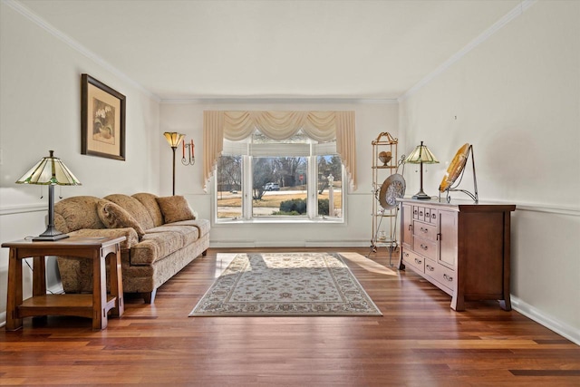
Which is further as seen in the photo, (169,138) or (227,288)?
(169,138)

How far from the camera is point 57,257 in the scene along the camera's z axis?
10.5 feet

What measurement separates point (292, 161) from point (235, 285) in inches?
117

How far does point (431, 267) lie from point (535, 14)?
2342 mm

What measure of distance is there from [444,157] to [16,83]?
441 centimetres

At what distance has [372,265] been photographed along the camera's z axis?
15.3 ft

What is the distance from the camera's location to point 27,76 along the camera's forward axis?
3.00 metres

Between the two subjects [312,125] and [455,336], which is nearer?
[455,336]

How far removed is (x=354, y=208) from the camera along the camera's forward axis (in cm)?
596

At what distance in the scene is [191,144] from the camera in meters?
5.75

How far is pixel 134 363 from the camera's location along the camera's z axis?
82.8 inches

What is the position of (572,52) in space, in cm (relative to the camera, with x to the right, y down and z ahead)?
(196, -98, 243)

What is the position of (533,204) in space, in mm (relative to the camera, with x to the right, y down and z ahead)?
(1939, 87, 2779)

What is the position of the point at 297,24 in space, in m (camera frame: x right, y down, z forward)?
(0.07, -1.55, 3.21)

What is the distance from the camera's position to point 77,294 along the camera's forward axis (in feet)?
9.81

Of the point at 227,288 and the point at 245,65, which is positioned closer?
the point at 227,288

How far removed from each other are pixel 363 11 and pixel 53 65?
2.93m

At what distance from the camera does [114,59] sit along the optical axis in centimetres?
408

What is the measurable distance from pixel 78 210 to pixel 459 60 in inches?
168

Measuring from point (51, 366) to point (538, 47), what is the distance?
4063 millimetres

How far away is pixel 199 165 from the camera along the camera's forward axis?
19.4 ft

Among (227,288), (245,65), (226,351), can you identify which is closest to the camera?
(226,351)

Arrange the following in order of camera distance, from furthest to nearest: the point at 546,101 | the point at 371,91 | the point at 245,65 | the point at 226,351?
1. the point at 371,91
2. the point at 245,65
3. the point at 546,101
4. the point at 226,351
